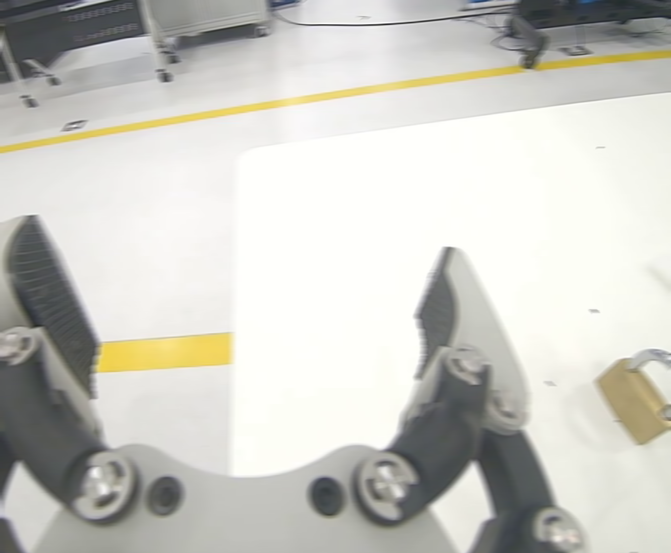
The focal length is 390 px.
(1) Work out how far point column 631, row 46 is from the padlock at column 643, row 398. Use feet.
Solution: Just about 9.2 feet.
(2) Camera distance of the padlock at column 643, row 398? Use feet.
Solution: Approximately 0.9 feet.
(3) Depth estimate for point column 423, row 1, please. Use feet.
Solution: About 9.9 feet from the camera.
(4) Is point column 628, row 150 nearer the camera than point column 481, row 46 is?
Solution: yes
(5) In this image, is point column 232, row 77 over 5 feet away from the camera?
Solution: yes
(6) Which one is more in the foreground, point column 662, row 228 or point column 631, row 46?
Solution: Point column 662, row 228 sits closer.
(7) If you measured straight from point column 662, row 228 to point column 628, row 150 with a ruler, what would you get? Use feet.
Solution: Best guess: 0.4 feet.
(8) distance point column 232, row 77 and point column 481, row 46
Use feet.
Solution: Just about 5.1 feet.
